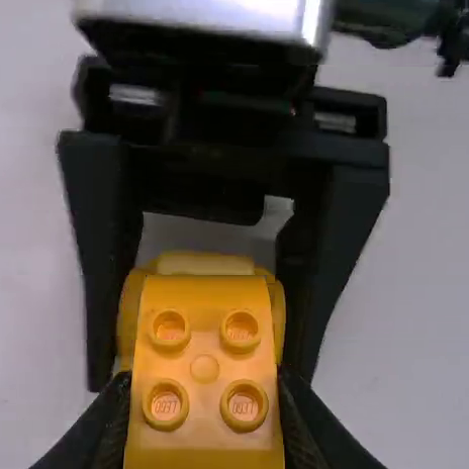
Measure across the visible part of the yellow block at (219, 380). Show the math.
Real size ~ 3.1 cm
Endpoints: (132, 380), (276, 380)
Size in pixels = 276 - 132 = 144 px
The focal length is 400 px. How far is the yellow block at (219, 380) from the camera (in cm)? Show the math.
Depth = focal length * real size / size in pixels = 400 * 3.1 / 144 = 8.6 cm
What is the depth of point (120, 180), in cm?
11.8
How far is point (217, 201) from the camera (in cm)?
15.0
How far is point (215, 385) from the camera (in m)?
0.084
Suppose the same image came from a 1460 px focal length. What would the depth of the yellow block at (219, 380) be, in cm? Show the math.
Depth = focal length * real size / size in pixels = 1460 * 3.1 / 144 = 31.4 cm
